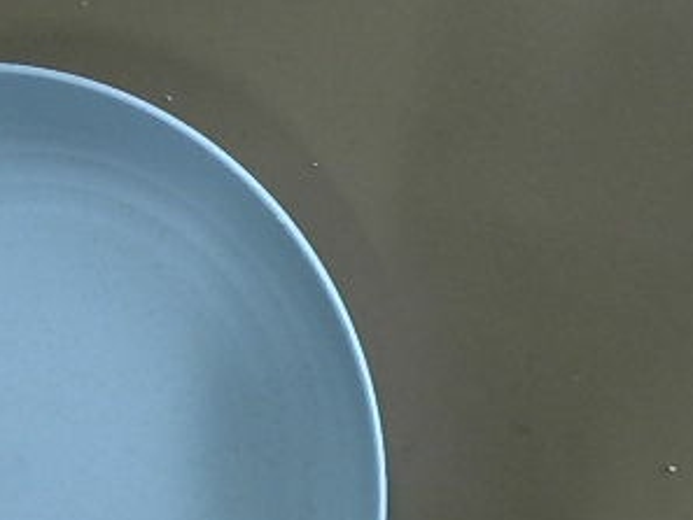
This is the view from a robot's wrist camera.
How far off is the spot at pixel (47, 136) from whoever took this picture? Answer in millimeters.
Maybe 317 mm.

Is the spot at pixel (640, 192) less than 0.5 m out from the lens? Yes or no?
Yes.

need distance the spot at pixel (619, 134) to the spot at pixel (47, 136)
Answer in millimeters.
About 160 mm.

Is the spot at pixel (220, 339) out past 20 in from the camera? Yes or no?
No.

